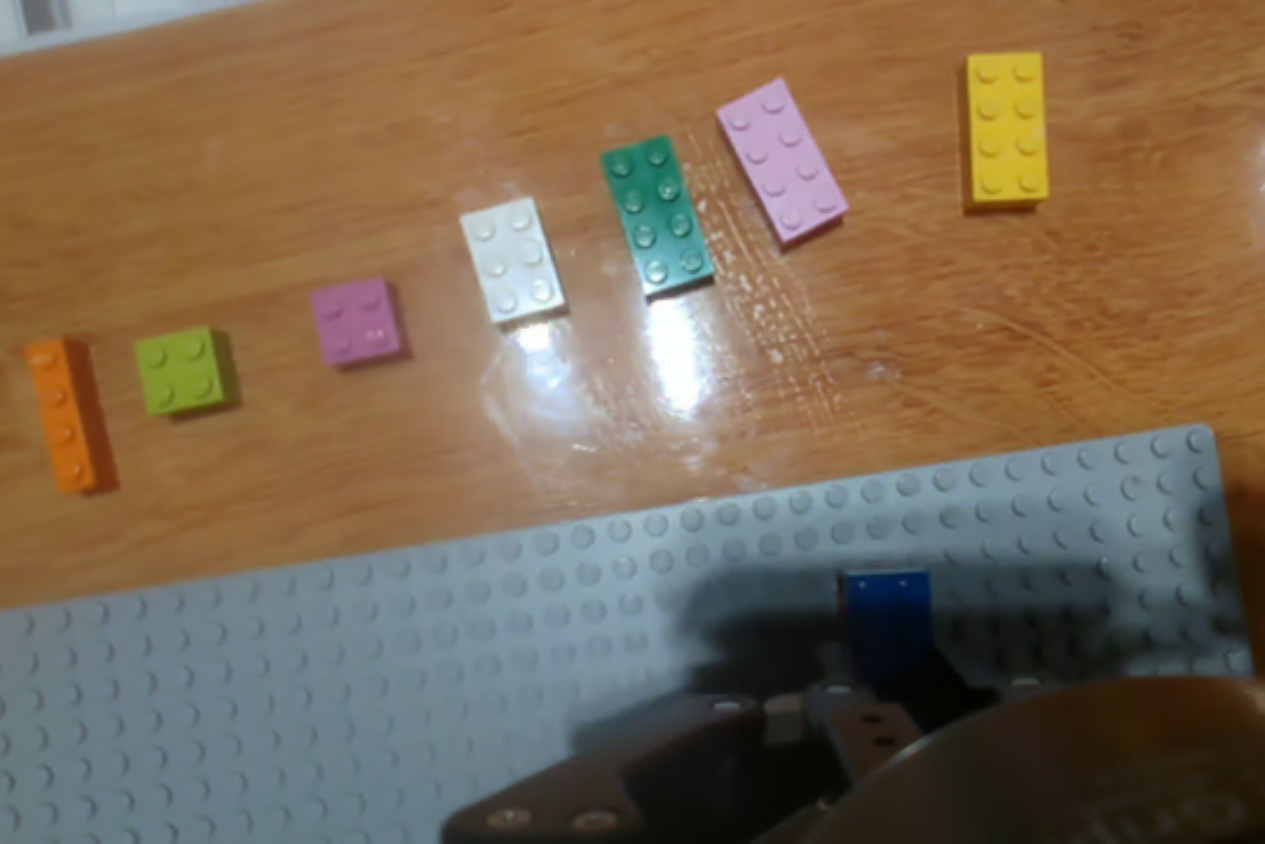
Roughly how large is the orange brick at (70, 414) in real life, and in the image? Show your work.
Real size ≈ 3.2 cm
Endpoints: (53, 341), (88, 492)
Apparent size = √((88 − 53)² + (492 − 341)²) = 155 px
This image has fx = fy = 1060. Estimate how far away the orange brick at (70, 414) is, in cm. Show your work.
Depth = focal length × real size / apparent size = 1060 × 3.2 / 155 = 21.9 cm
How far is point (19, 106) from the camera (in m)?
0.233
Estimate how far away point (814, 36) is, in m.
0.239
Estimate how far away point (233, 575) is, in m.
0.227
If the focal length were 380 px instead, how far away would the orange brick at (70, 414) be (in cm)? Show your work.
Depth = focal length × real size / apparent size = 380 × 3.2 / 155 = 7.8 cm
